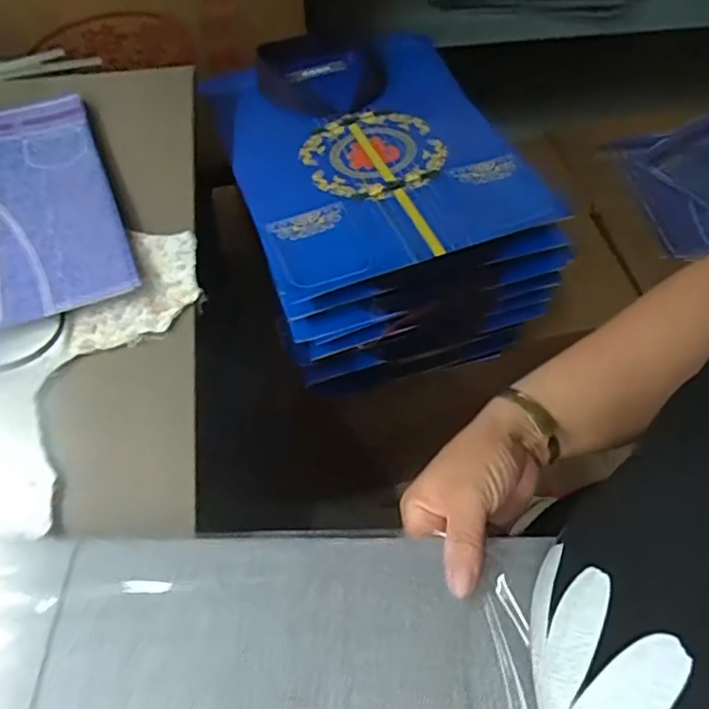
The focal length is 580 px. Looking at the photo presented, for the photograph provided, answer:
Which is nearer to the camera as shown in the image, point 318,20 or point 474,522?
point 474,522

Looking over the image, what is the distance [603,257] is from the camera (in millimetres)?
930

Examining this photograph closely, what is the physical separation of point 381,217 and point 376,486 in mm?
488

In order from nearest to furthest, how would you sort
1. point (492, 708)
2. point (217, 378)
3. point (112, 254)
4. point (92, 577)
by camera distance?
point (492, 708) < point (92, 577) < point (112, 254) < point (217, 378)

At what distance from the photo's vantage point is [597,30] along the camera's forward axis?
1395 millimetres

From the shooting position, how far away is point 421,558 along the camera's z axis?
34.2cm

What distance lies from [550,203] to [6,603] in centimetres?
54.2

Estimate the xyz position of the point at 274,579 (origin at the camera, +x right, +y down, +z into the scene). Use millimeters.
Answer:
(-45, 126, 331)

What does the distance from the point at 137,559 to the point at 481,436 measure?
0.215 m

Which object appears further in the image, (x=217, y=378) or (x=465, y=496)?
(x=217, y=378)

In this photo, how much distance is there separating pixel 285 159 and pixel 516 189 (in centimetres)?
24.9

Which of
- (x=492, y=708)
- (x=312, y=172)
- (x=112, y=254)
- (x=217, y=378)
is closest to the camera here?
(x=492, y=708)

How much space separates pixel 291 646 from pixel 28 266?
356 millimetres

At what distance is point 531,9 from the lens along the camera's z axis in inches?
52.83

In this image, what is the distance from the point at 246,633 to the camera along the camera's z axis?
12.36 inches

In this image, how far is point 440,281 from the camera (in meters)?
0.554

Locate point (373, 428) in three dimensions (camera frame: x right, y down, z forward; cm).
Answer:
(3.1, 11.5, 90.5)

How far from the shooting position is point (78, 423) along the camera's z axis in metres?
0.416

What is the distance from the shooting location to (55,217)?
1.654 ft

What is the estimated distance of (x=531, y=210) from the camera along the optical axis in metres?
0.566

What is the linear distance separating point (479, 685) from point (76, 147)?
0.550 metres

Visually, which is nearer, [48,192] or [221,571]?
[221,571]

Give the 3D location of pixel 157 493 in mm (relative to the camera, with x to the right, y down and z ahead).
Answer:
(-127, 90, 383)
